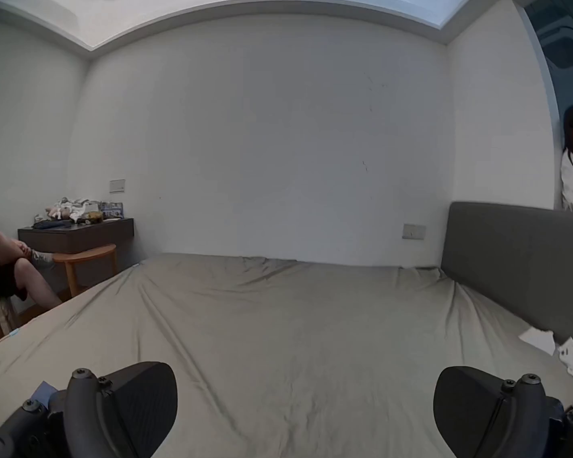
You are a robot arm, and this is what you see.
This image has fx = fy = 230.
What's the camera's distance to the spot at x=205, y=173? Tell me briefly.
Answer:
1.43 m, roughly.
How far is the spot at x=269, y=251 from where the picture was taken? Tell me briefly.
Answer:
Depth: 1.47 m.
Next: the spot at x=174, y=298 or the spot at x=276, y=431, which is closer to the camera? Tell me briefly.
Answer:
The spot at x=276, y=431, I think.
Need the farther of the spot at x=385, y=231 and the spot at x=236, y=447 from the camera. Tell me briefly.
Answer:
The spot at x=385, y=231.
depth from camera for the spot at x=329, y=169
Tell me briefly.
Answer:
I'd say 1.38 m.
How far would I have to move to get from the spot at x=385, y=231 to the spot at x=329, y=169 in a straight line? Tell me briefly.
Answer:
approx 0.54 m
